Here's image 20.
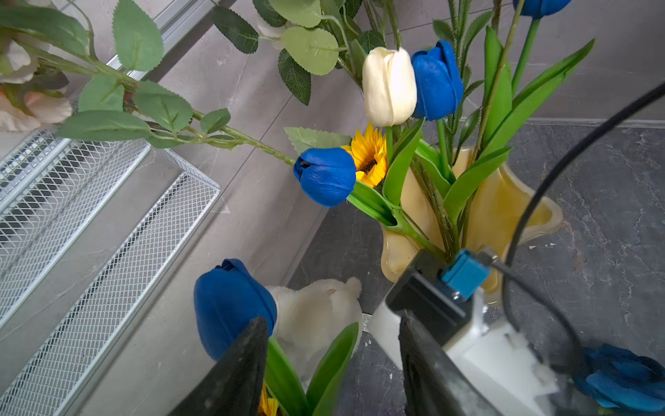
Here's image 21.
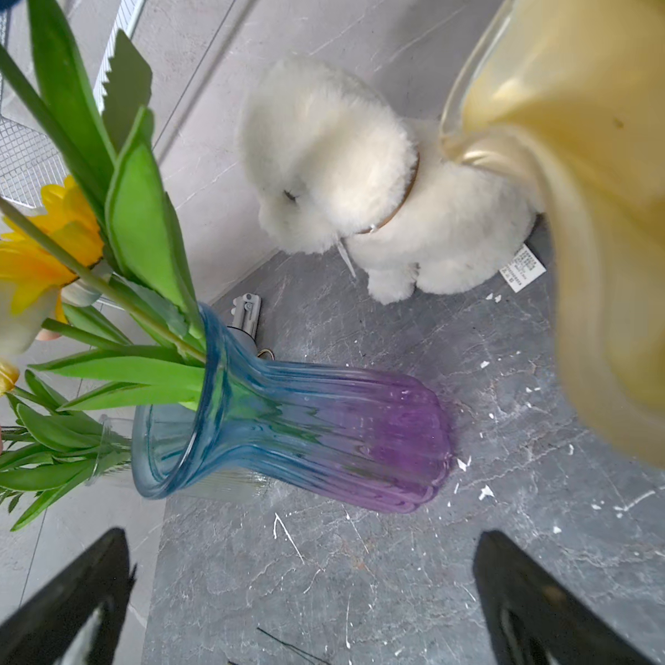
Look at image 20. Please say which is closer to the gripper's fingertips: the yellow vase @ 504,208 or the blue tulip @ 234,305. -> blue tulip
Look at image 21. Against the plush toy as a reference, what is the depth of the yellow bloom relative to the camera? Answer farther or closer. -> closer
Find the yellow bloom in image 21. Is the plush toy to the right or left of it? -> right
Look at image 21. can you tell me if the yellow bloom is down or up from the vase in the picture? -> up
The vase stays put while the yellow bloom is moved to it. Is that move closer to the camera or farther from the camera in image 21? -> farther
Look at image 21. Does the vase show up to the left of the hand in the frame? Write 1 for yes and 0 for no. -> 0
